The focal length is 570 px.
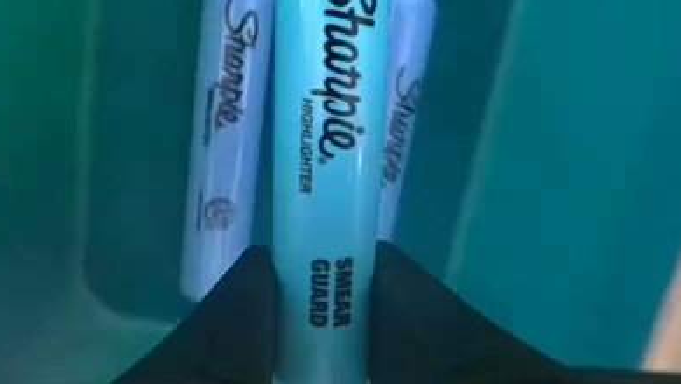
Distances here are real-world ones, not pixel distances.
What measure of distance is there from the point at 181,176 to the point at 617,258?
12.9 cm

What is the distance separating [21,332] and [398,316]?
13.0 centimetres

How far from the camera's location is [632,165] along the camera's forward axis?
0.171 metres

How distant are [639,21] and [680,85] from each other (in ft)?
0.072

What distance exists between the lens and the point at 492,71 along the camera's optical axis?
0.154m

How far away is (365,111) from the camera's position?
0.277 feet

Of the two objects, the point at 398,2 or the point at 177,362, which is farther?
the point at 398,2

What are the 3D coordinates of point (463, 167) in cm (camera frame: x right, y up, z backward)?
(3.3, 0.7, -16.2)

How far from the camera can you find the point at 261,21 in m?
0.124

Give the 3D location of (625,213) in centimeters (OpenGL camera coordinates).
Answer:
(8.0, -0.6, -17.6)

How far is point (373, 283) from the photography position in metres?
0.090

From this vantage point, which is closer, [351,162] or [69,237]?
[351,162]

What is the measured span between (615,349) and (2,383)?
18.9cm

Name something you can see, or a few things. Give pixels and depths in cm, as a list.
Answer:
- light blue highlighter (326,62): 8.1 cm

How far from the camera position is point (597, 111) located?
0.536 ft

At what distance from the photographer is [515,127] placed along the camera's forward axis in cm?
16.0

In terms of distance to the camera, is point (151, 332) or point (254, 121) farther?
point (151, 332)

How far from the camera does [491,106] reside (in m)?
0.157
